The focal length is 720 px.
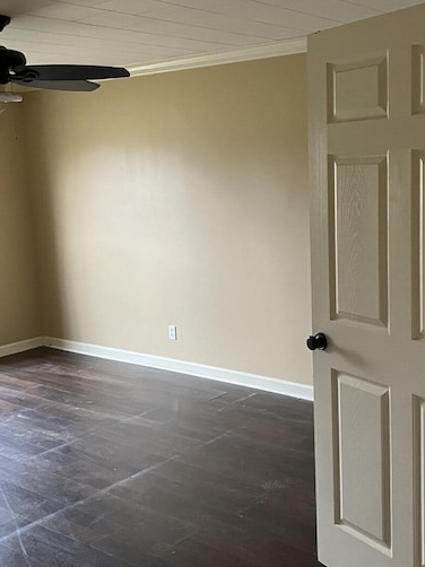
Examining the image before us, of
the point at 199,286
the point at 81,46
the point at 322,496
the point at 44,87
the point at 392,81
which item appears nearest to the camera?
the point at 392,81

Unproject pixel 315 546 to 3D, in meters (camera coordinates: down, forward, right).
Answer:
(1.14, 3.11, 0.45)

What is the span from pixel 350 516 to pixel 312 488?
0.90m

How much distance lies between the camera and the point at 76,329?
6.92 meters

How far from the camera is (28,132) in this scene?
6.90 m

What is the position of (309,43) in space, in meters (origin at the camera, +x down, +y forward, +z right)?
(-0.90, 2.66, 0.36)

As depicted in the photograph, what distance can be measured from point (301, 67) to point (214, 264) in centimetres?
166

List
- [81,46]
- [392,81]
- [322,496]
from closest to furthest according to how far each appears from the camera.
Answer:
[392,81]
[322,496]
[81,46]

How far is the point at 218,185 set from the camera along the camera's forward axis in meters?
5.45

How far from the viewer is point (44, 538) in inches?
133

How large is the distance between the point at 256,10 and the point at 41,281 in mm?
4229

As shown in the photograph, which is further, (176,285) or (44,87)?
(176,285)

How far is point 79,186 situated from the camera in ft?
21.6

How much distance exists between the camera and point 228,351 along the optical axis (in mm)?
5612

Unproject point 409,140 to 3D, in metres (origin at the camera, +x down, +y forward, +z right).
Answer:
(-0.47, 2.31, 0.65)

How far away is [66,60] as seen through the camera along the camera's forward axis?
521 cm

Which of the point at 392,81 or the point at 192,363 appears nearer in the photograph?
the point at 392,81

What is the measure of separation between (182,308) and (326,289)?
10.7 feet

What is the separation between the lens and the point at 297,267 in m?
5.05

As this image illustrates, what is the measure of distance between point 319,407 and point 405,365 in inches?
21.0

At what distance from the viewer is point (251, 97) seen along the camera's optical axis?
16.7 feet

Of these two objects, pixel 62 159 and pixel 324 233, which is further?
pixel 62 159

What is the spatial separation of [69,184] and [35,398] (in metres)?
2.11
